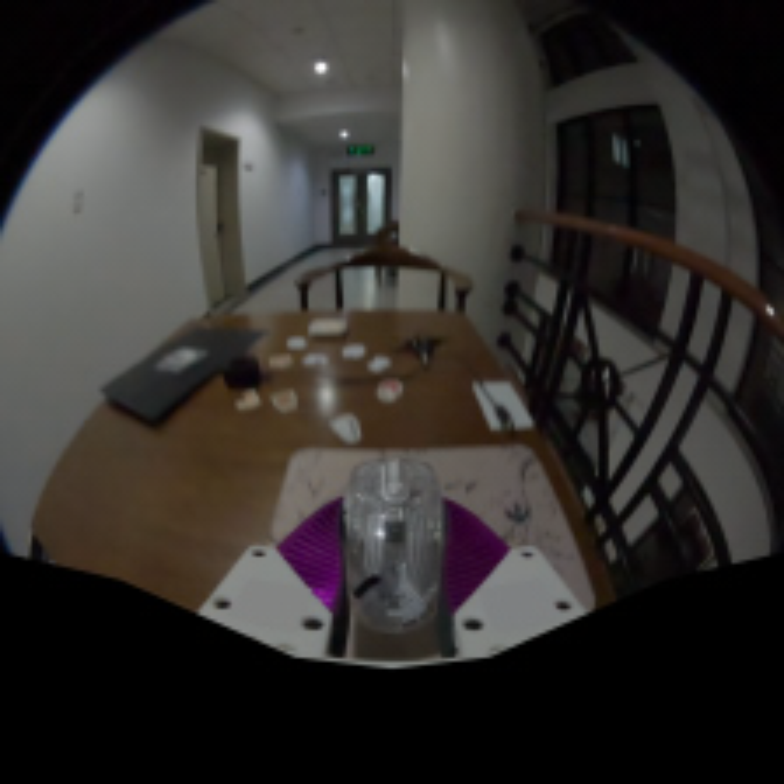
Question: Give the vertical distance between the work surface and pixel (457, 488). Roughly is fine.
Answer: Its height is 0.00 metres.

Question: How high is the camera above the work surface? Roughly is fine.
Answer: It's 0.23 metres up.

